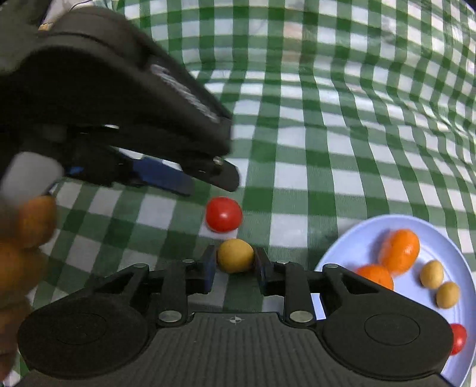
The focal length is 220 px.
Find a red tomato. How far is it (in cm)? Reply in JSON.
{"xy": [224, 214], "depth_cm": 18.1}
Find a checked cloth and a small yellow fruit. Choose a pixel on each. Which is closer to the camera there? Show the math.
Checked cloth: pixel (327, 134), depth ≈ 25.7 cm
Small yellow fruit: pixel (235, 256), depth ≈ 13.6 cm
Depths: 13.6 < 25.7
Answer: small yellow fruit
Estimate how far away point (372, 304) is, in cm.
5.6
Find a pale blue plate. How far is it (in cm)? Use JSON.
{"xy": [357, 244], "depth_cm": 15.8}
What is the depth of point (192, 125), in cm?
7.2
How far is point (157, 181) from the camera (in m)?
0.150
